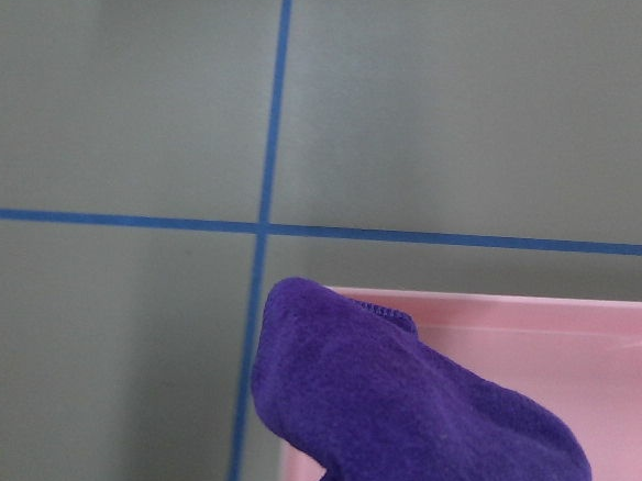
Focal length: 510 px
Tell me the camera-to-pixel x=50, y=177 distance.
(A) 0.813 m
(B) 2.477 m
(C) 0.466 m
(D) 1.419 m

(C)

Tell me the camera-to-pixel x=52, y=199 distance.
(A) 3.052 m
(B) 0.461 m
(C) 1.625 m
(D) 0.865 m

(B)

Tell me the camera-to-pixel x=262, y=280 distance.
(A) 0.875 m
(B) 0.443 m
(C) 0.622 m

(B)

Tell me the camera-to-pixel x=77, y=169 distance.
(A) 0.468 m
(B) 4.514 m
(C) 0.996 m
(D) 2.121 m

(A)

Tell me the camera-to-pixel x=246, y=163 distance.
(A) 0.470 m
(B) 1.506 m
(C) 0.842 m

(A)

